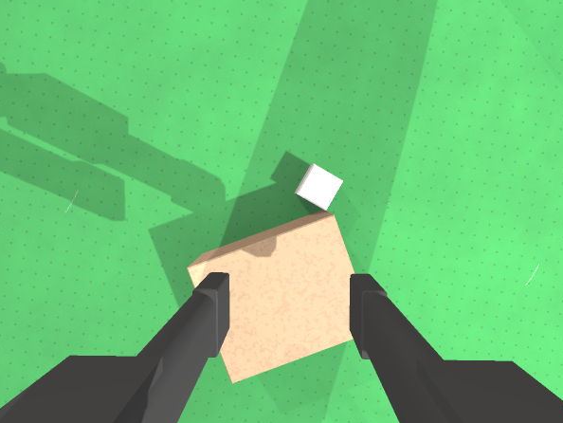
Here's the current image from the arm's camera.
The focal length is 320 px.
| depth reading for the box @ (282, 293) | 19.4 cm |
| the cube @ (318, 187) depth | 20.9 cm |
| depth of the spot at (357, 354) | 24.3 cm |
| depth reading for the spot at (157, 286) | 23.6 cm |
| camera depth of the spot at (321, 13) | 22.3 cm |
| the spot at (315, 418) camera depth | 24.6 cm |
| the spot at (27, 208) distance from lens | 23.0 cm |
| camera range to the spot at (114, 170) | 22.9 cm |
